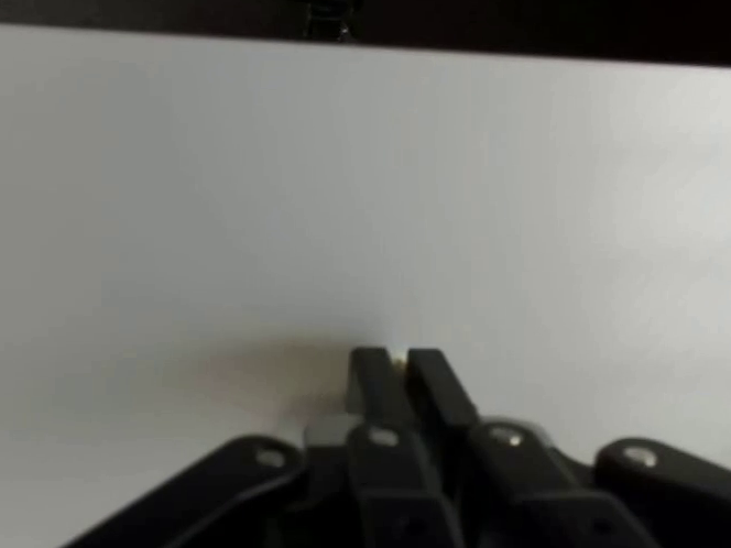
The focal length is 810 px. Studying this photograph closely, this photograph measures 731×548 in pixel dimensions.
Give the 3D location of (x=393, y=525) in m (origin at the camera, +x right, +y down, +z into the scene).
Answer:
(0.003, 0.030, 0.097)

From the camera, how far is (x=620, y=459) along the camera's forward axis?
12.5 centimetres

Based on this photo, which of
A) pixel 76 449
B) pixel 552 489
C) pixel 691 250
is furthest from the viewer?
pixel 691 250

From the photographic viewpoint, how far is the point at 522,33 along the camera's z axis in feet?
3.125

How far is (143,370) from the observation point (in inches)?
6.70

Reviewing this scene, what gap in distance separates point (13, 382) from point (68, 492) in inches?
1.07

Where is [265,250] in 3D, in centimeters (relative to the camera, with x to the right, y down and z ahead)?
(-2.2, -0.5, 17.4)

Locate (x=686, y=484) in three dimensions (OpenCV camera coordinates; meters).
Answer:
(0.044, 0.030, 0.119)

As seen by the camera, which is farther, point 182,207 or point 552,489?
point 182,207

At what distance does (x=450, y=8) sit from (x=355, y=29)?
0.384ft

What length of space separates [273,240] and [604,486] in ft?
0.275

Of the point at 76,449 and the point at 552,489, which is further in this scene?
the point at 76,449

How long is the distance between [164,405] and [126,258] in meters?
0.033

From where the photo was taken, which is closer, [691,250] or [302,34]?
[691,250]

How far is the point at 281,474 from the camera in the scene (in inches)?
4.53

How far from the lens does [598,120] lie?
0.609 ft

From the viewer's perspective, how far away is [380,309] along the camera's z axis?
17.8cm

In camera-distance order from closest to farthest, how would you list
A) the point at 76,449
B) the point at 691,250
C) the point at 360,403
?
the point at 360,403 < the point at 76,449 < the point at 691,250

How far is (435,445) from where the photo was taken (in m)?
0.147

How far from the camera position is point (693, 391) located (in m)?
0.190

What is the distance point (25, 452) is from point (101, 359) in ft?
0.087

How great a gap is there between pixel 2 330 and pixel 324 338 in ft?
0.229

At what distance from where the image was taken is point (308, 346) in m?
0.176
